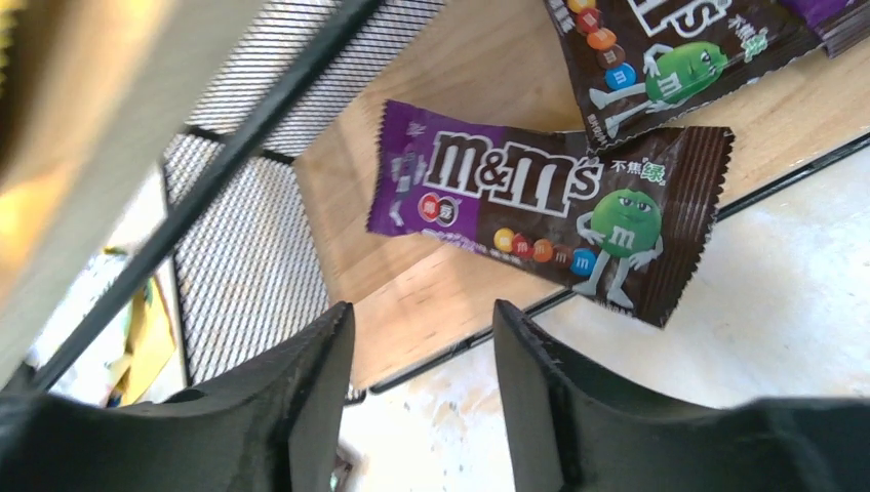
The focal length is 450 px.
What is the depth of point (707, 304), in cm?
15.6
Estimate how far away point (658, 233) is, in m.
0.141
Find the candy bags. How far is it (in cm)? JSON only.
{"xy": [544, 219], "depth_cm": 16.3}
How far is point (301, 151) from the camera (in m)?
0.284
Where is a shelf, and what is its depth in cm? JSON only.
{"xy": [246, 267], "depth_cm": 34.4}
